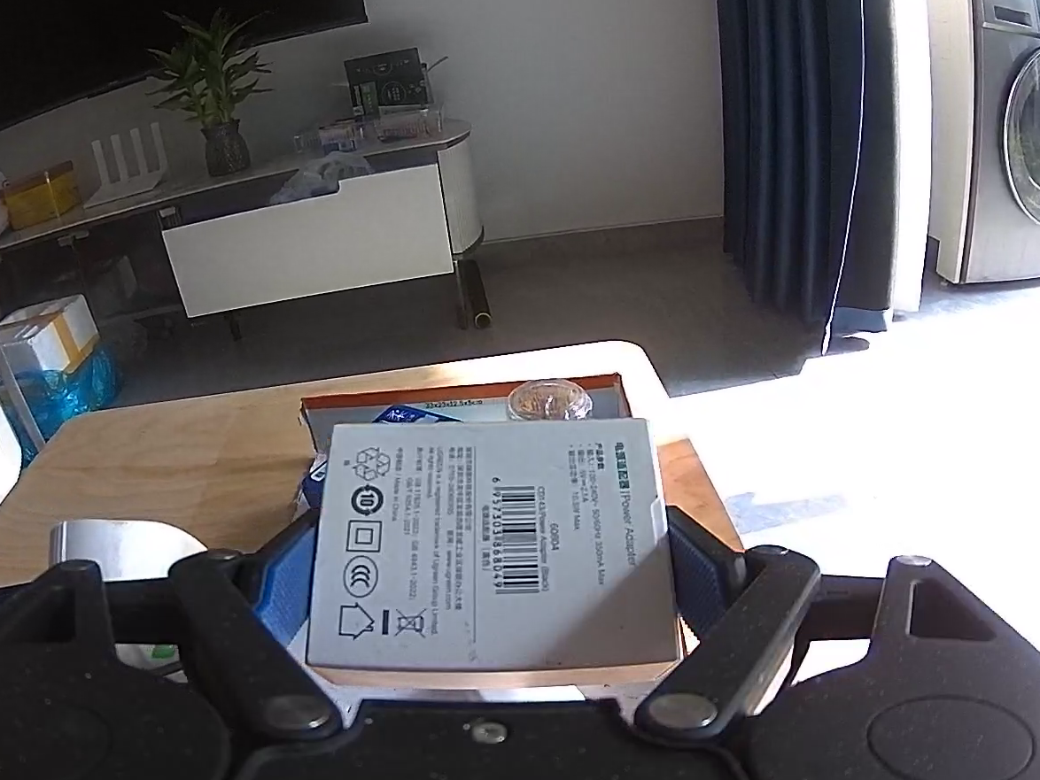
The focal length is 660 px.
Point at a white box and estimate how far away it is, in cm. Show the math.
Pixel: (507, 554)
Edges: (315, 557), (669, 551)
Span in the image = √((669 − 315)² + (557 − 551)²) = 354 px
True span ≈ 6.3 cm
Depth = focal length × true span ÷ span in the image = 660 × 6.3 ÷ 354 = 11.7 cm
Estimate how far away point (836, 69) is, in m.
0.988
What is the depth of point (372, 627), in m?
0.104
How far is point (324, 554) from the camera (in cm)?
11.3
